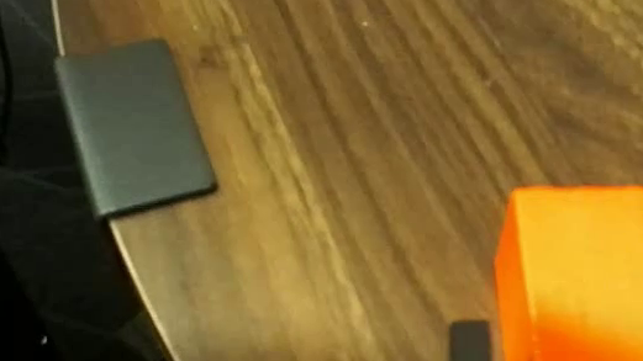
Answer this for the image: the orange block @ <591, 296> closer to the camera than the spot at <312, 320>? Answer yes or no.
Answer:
Yes
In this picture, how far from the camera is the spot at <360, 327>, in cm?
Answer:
19.4
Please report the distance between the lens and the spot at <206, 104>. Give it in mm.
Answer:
233
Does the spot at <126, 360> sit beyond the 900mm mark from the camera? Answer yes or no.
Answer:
Yes
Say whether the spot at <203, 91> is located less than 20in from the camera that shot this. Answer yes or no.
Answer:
Yes
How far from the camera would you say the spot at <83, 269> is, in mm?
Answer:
1392
